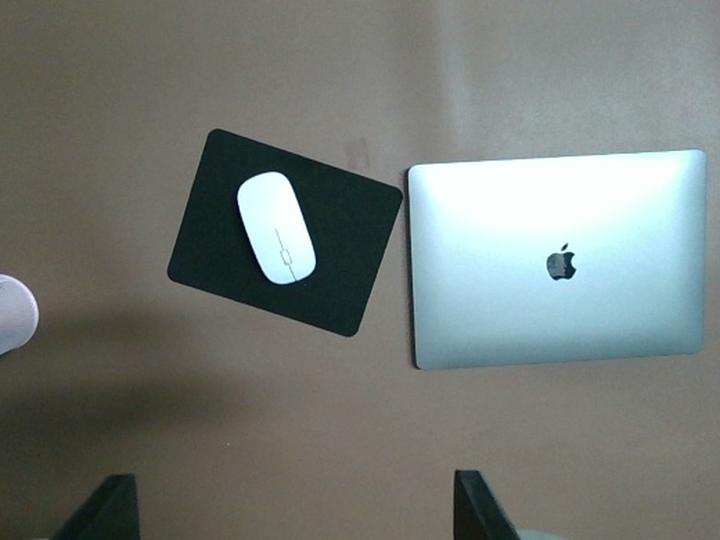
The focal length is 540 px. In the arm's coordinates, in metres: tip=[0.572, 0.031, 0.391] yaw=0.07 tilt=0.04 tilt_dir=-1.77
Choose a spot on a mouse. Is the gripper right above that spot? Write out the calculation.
Mouse: pixel (270, 213)
Where the gripper would land: (326, 294)
Error right in the picture ≈ -0.052 m
Error up in the picture ≈ 0.084 m
Picture right, in the arm's axes = (cos(yaw), sin(yaw)) = (cos(0.07), sin(0.07)) = (0.998, 0.070)
Picture up, in the arm's axes = (-sin(yaw), cos(yaw)) = (-0.070, 0.998)
Move = error right × picture right + error up × picture up = -0.052 × (0.998, 0.070) + 0.084 × (-0.070, 0.998) = (-0.058, 0.080) m
Target = tip + move = (0.572, 0.031) + (-0.058, 0.080) = (0.514, 0.111) m
Distance to move = √((-0.058)² + 0.080²) = 0.099 m
Lined up (within 0.02 m)? 0.099 ≥ 0.02, so no
